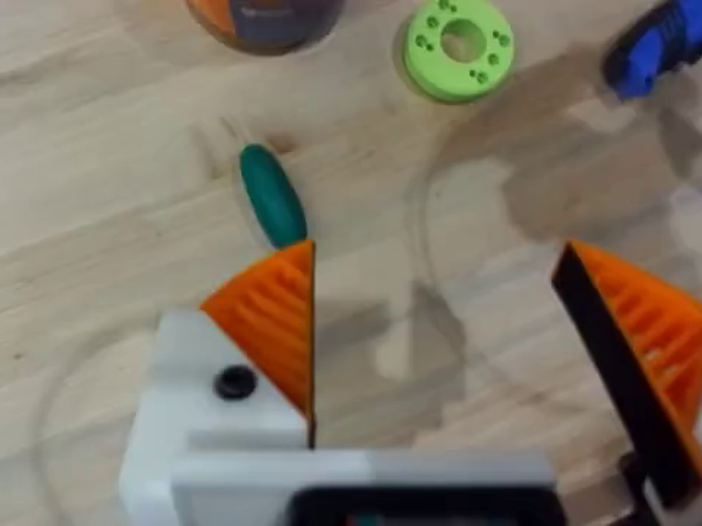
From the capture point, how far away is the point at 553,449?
16.76 inches

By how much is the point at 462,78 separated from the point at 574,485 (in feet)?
1.123

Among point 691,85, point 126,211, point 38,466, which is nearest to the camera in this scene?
point 38,466

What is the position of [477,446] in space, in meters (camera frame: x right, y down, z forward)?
(0.096, 0.140, 0.416)

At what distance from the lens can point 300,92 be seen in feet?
1.562

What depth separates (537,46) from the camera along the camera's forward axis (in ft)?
1.760

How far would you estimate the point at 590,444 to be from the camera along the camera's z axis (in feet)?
1.421

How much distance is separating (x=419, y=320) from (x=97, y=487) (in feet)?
0.879

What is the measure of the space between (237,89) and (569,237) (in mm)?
318

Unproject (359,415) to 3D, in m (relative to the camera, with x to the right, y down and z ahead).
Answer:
(0.006, 0.116, 0.405)

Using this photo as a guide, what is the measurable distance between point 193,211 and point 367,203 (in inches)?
5.74

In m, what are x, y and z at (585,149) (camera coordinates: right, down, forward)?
(0.213, -0.103, 0.510)

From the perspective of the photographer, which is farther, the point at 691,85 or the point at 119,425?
the point at 691,85

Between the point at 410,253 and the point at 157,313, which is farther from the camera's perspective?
the point at 410,253

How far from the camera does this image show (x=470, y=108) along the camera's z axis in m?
0.501

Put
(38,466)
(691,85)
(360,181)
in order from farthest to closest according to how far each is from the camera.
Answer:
(691,85)
(360,181)
(38,466)

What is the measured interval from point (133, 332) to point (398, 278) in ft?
0.699

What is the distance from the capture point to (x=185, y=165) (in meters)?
0.437

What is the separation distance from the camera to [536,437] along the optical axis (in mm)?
426

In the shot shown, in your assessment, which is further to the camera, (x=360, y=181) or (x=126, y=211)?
(x=360, y=181)

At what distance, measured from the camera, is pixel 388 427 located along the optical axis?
1.333 feet

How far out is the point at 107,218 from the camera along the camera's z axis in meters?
0.412

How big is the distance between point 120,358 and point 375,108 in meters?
0.303
